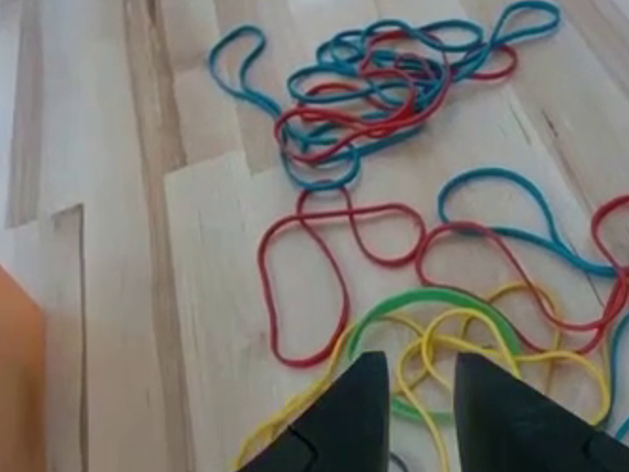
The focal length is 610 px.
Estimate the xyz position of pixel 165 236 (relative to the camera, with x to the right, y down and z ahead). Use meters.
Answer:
(-0.070, 0.001, 0.297)

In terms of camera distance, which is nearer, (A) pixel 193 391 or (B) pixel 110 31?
(A) pixel 193 391

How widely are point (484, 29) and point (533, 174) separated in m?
0.10

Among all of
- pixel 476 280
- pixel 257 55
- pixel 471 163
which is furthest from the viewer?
pixel 257 55

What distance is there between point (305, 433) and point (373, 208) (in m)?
0.20

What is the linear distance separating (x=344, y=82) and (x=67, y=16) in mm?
214

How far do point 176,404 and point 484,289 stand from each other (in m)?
0.13

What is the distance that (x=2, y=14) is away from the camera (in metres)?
0.44

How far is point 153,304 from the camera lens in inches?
10.89

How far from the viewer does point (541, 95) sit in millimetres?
286

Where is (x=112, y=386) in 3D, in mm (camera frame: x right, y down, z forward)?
(-84, 63, 259)

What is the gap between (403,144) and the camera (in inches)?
11.42

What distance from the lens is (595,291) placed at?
225 millimetres

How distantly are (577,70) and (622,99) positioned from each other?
2.7 centimetres

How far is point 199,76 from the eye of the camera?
0.36m

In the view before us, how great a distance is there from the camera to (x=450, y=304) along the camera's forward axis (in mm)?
238

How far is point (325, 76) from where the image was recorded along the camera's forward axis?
328mm

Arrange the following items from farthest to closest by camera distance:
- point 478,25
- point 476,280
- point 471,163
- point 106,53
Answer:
point 106,53 → point 478,25 → point 471,163 → point 476,280

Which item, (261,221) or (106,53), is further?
(106,53)

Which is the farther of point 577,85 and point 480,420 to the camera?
point 577,85

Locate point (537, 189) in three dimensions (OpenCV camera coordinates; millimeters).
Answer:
(96, -20, 256)

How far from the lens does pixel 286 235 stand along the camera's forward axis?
0.28 metres

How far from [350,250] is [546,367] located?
0.312 ft
